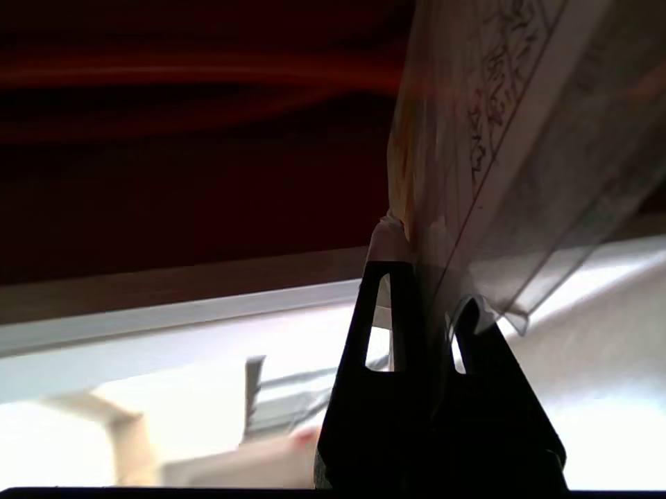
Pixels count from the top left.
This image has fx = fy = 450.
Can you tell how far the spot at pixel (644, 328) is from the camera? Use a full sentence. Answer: Looking through the camera, the spot at pixel (644, 328) is about 141.6cm away.
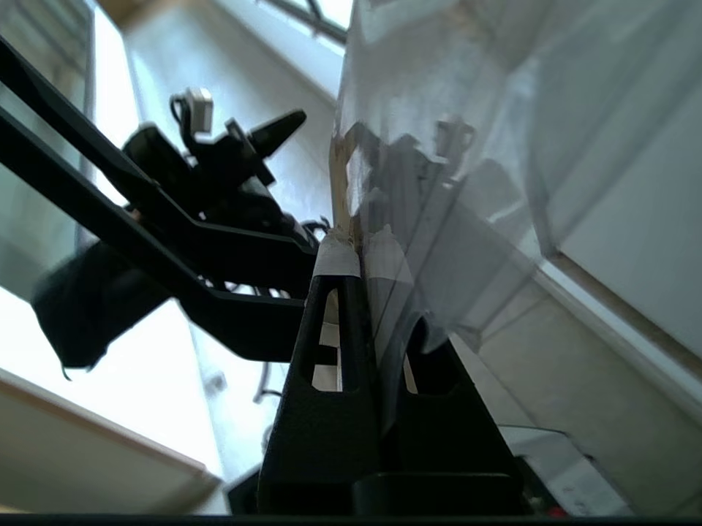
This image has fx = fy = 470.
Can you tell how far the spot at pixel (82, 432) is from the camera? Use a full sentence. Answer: Looking through the camera, the spot at pixel (82, 432) is about 142.2cm away.
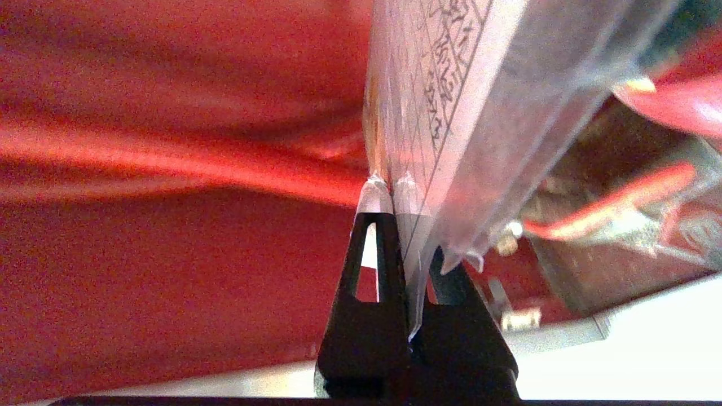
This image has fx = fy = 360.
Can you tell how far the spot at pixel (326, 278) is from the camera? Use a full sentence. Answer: Looking through the camera, the spot at pixel (326, 278) is about 25.4cm away.
